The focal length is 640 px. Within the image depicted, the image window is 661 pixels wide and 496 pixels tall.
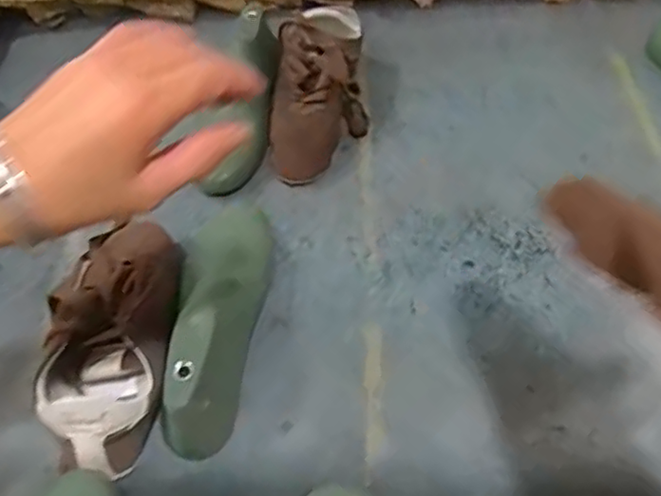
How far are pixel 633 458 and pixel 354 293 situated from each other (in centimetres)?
27.5

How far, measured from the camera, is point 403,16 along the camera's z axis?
89.4 centimetres

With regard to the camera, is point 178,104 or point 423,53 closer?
point 178,104

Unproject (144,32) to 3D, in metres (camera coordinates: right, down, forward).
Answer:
(-0.087, -0.101, 0.300)

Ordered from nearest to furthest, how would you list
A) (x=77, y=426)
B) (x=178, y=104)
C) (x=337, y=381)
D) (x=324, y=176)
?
(x=178, y=104) → (x=77, y=426) → (x=337, y=381) → (x=324, y=176)

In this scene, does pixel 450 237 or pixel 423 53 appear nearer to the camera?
pixel 450 237

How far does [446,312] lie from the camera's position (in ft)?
1.974

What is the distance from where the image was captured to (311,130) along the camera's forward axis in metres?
0.701

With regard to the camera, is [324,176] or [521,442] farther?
[324,176]

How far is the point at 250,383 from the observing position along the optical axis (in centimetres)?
56.8

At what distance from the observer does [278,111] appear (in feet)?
2.416

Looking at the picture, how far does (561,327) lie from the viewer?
57.8cm

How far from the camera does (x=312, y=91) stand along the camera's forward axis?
2.367 feet

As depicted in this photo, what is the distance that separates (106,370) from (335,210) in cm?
28.3

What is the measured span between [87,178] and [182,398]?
260 millimetres

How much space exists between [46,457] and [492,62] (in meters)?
0.675

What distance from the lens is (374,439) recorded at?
53.3cm

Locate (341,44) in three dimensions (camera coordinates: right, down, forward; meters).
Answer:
(0.013, -0.233, 0.733)

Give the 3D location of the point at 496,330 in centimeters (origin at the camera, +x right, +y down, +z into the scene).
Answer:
(15.1, 7.5, 58.5)

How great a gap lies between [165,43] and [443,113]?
52.2 centimetres

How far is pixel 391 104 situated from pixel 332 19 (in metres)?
0.128

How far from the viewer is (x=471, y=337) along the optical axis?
58.4cm

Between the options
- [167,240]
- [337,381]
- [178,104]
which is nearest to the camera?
[178,104]
